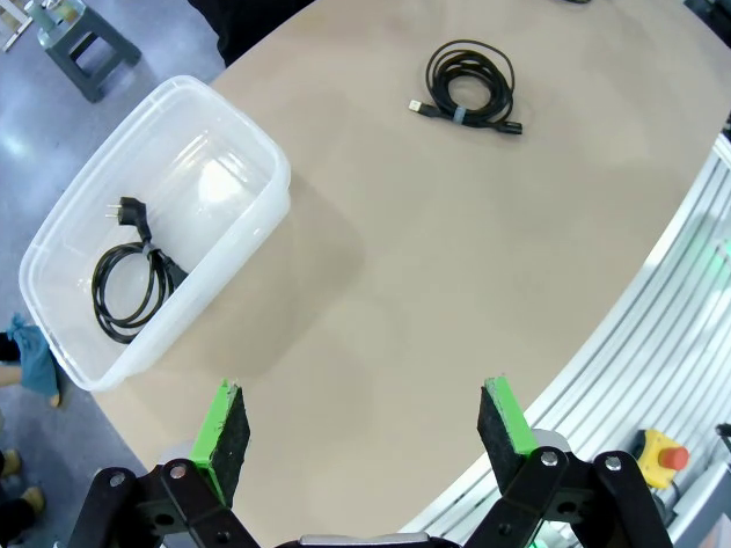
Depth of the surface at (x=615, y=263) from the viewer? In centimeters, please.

45.8

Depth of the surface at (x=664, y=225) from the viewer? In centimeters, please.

46.0

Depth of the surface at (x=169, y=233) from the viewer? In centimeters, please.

49.1

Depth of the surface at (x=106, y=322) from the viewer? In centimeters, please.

46.2

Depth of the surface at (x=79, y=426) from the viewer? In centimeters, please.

135.7

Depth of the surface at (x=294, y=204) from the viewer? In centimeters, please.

49.7

